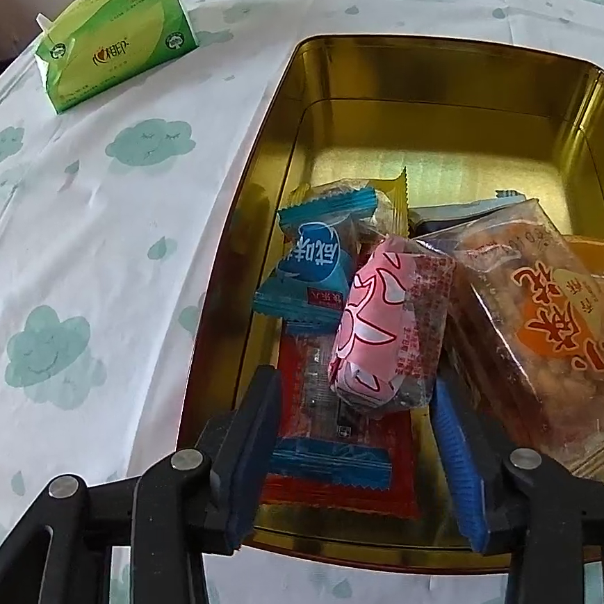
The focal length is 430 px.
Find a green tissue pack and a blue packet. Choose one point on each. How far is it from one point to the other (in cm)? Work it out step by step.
Green tissue pack: pixel (124, 26), depth ≈ 25.6 cm
Blue packet: pixel (306, 287), depth ≈ 15.6 cm
Difference in the image plane ≈ 25.1 cm
Depth difference = 25.6 − 15.6 = 10.0 cm
Straight-line distance = √(difference in the image plane² + depth difference²) = √(25.1² + 10.0²) = 27.0 cm
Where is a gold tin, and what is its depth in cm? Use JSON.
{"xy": [476, 117], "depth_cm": 23.7}
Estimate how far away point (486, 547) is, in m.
0.062
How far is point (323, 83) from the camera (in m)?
0.232
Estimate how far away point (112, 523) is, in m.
0.062
